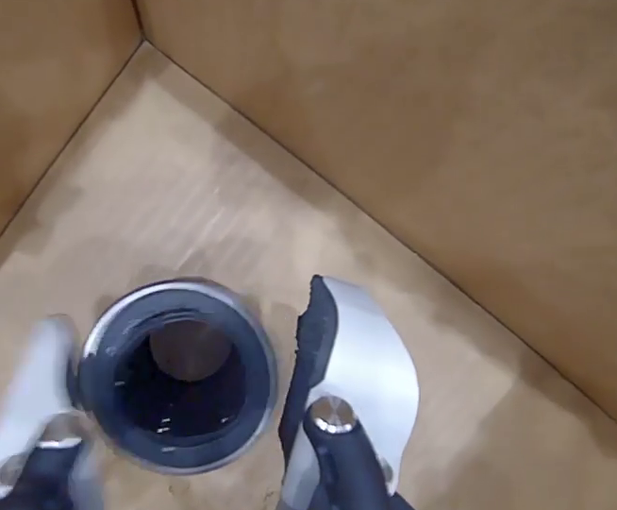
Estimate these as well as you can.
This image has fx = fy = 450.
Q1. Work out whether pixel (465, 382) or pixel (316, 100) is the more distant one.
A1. pixel (465, 382)

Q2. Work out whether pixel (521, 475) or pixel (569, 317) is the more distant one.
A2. pixel (521, 475)

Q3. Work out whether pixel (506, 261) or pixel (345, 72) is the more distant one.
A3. pixel (506, 261)

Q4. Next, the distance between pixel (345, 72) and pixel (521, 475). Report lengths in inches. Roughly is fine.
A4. 7

